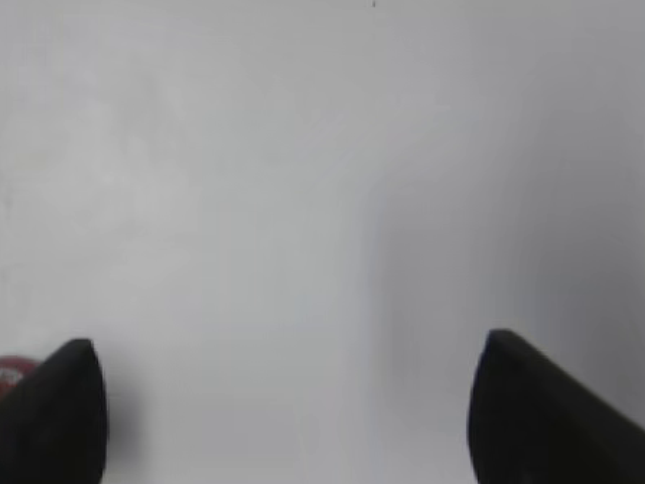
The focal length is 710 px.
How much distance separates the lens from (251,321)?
339 millimetres

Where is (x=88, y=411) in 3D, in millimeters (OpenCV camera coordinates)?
(-36, 26, 109)

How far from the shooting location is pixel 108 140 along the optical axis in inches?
12.81

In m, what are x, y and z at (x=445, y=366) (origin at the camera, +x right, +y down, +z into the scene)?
(0.059, 0.060, 0.344)

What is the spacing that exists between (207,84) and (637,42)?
194mm

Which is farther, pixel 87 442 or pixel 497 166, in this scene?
pixel 497 166

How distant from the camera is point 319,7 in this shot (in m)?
0.319

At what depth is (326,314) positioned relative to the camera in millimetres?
339

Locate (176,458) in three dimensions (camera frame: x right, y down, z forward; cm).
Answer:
(-7.2, 10.7, 34.8)

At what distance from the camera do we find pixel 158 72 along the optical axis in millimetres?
322

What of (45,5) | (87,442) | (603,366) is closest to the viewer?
(87,442)

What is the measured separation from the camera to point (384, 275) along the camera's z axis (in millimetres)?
337

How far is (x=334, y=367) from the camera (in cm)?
34.3

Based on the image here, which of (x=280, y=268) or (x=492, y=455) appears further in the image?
(x=280, y=268)

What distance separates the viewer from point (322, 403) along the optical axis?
13.59 inches

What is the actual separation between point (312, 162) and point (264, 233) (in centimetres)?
4.0

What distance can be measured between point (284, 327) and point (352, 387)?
0.146 ft

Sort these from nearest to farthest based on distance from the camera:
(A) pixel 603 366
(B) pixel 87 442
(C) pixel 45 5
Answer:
(B) pixel 87 442, (C) pixel 45 5, (A) pixel 603 366

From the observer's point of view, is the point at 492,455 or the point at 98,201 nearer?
the point at 492,455

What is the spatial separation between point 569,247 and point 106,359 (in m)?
0.227

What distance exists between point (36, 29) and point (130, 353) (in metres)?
0.155

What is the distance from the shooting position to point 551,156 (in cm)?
33.1
